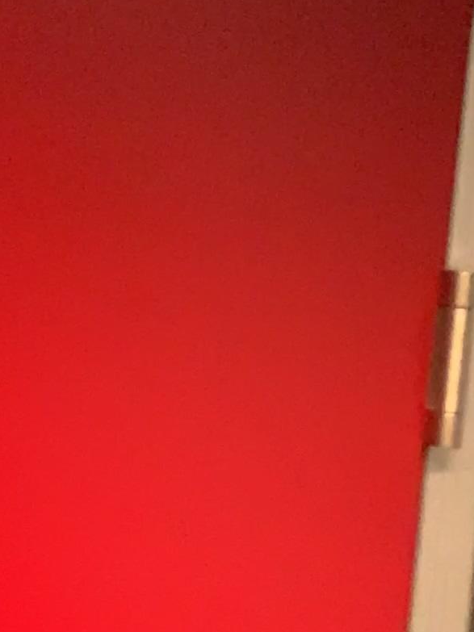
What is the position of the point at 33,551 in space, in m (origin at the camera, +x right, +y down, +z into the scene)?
(-0.12, 0.14, 0.79)

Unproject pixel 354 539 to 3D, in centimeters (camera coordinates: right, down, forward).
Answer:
(8, 15, 88)

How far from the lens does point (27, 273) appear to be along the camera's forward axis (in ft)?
2.48

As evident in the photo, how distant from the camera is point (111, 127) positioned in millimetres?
759

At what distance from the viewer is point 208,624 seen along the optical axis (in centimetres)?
85

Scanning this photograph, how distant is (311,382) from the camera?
84cm

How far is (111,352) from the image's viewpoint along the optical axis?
79 centimetres

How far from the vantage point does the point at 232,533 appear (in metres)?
0.84

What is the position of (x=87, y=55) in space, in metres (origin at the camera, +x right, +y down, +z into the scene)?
(-0.09, -0.15, 0.75)

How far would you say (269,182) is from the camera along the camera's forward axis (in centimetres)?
81

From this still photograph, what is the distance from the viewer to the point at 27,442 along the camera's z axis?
0.77 meters

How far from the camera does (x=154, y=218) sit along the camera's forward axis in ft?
2.56
